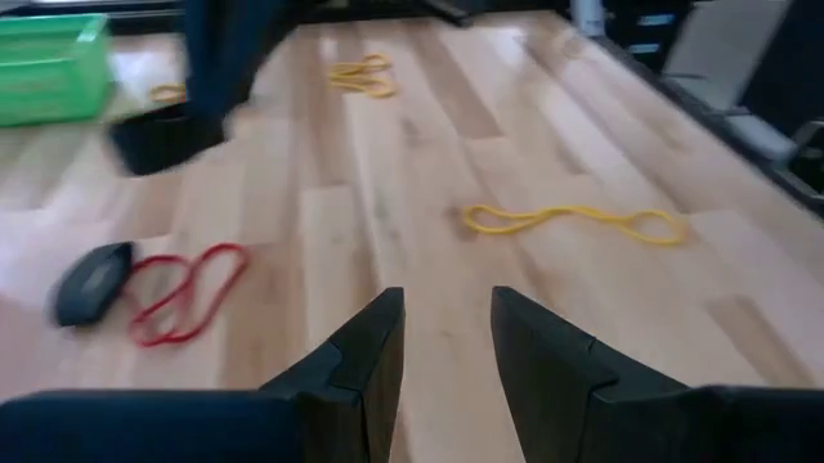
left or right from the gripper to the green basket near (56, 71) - left
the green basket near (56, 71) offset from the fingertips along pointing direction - 10.4 in
